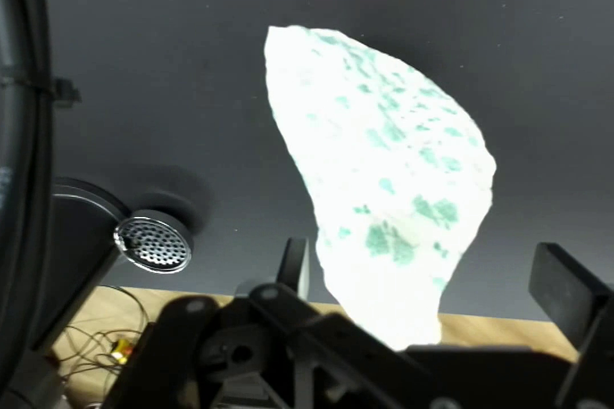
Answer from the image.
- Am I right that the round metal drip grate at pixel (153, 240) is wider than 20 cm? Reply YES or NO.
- NO
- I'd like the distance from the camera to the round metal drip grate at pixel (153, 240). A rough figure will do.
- It's about 50 cm away.
